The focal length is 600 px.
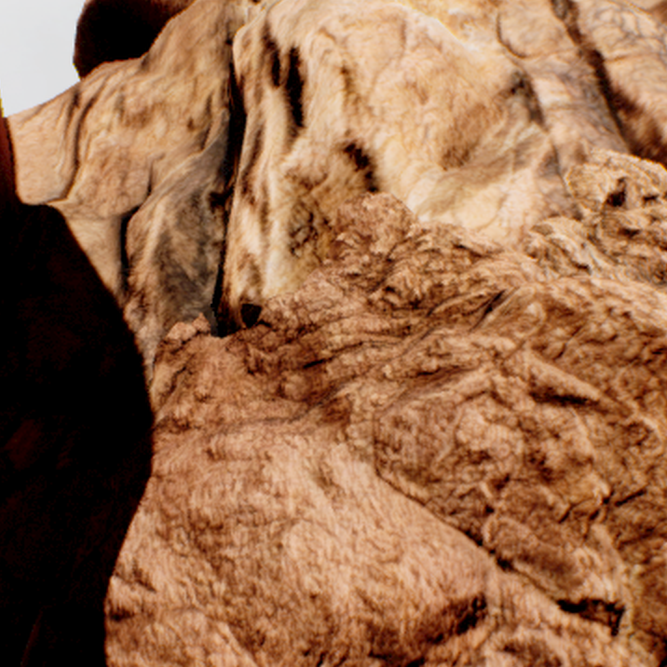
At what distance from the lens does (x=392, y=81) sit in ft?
18.5

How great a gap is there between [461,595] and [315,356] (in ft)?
6.19

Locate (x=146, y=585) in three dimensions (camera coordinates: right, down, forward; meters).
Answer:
(-1.16, 1.56, 3.49)

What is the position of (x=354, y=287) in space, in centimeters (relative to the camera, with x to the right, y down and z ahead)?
(13, -35, 471)

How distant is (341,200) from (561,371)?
2.53 meters

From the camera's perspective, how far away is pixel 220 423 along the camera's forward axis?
14.5 ft

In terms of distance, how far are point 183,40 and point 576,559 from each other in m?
8.67

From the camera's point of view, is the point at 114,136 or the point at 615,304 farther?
the point at 114,136

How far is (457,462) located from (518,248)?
6.78 feet

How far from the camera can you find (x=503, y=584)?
3370mm

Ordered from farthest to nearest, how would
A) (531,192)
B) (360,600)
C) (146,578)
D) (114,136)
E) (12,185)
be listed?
(114,136), (12,185), (531,192), (146,578), (360,600)

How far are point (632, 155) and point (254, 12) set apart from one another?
5.28 m

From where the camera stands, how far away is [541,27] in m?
7.68

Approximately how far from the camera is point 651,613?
3.30 meters

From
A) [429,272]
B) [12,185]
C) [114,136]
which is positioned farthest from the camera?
[114,136]

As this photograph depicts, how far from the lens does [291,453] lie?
150 inches

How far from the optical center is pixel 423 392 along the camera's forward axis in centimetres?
370

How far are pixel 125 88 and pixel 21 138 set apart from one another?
183 cm

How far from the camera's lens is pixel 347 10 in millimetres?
6138

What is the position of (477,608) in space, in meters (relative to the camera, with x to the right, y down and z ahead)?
(0.76, 1.50, 3.33)

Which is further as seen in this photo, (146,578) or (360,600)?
(146,578)

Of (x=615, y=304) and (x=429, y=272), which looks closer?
(x=615, y=304)

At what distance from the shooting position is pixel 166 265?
21.0ft
